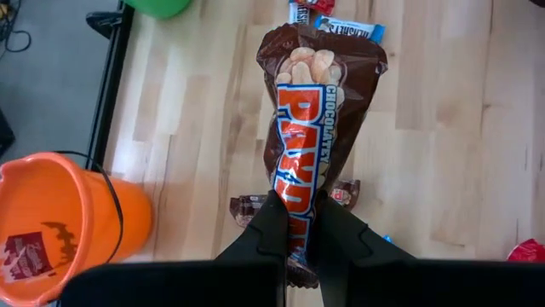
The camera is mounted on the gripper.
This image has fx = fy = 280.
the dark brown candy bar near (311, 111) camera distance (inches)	3.0
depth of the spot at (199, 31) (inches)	17.4
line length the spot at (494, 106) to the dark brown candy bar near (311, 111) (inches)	12.7
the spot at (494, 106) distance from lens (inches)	11.8
